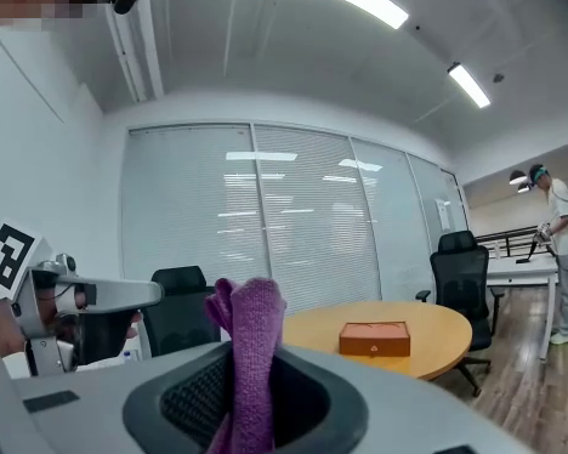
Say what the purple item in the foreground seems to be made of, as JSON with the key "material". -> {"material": "fabric"}
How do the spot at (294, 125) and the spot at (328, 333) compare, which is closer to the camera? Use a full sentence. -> Of the spot at (294, 125) and the spot at (328, 333), the one in front from the camera's view is the spot at (328, 333).
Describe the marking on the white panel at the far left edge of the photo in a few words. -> black-and-white square marker pattern
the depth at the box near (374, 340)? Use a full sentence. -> Measured from the camera, the box near (374, 340) is 0.55 m away.
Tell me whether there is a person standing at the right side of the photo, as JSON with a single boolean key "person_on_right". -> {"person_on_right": true}
